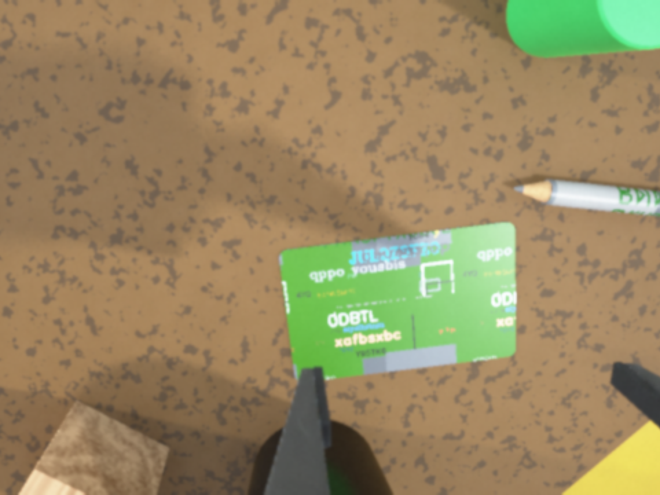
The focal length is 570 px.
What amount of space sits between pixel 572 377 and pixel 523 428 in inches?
1.12

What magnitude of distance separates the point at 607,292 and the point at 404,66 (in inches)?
4.53

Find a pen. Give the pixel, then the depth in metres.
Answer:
(629, 201), 0.205 metres

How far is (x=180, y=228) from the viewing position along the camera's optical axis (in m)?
0.200

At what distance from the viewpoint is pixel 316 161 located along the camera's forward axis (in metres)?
0.199

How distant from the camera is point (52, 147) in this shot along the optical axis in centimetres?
18.8

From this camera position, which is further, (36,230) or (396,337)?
(396,337)

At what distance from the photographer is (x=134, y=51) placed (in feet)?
0.598

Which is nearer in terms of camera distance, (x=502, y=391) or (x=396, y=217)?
(x=396, y=217)

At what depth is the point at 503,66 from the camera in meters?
0.196

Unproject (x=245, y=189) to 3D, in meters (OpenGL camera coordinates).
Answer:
(-0.030, 0.021, -0.199)

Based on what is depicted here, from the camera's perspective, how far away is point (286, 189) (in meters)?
0.200

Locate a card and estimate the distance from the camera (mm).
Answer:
(402,300), 216 mm

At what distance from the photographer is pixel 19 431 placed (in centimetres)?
21.6

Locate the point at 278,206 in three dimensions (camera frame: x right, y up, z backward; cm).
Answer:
(-1.8, 1.4, -20.2)

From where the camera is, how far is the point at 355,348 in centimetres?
21.9

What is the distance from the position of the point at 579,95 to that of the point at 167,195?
14.6cm

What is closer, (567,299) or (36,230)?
(36,230)

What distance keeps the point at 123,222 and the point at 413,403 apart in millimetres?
131
